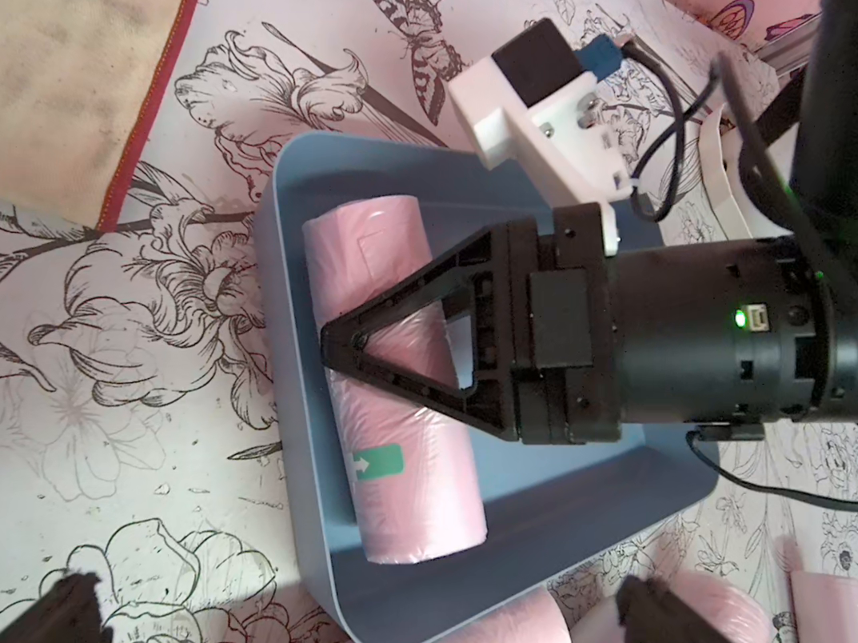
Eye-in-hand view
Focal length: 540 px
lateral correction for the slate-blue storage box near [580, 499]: Right.
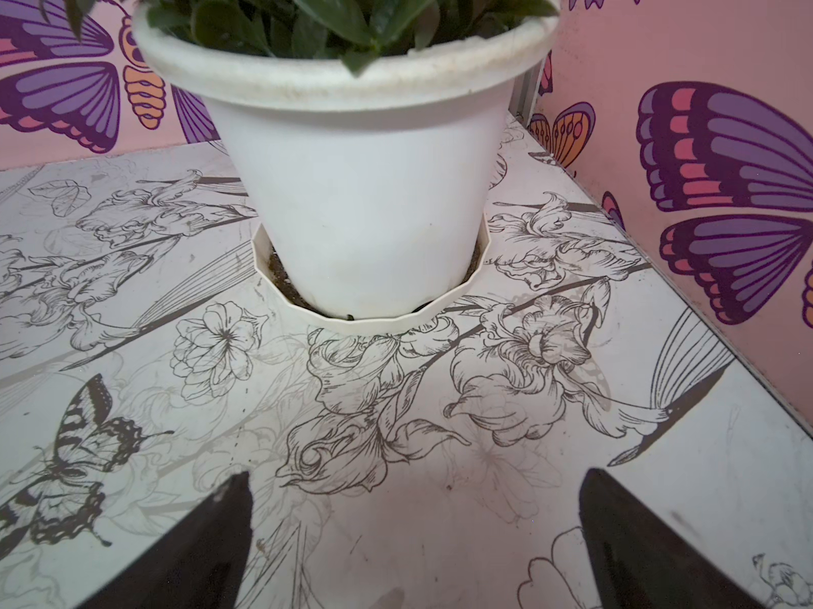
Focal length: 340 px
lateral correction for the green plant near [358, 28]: Left.
